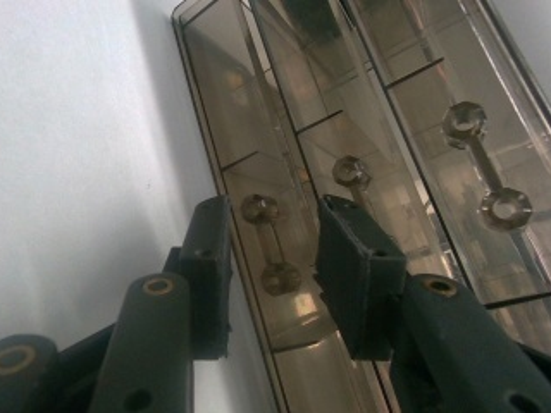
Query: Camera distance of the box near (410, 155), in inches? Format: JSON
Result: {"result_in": 4.6}
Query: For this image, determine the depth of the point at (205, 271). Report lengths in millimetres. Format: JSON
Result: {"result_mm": 68}
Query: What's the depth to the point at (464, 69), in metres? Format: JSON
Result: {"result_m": 0.111}
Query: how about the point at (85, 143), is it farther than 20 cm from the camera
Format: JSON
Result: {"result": false}
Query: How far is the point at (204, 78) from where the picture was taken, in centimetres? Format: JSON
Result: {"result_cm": 15.6}
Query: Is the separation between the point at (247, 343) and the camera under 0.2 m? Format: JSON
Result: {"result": true}
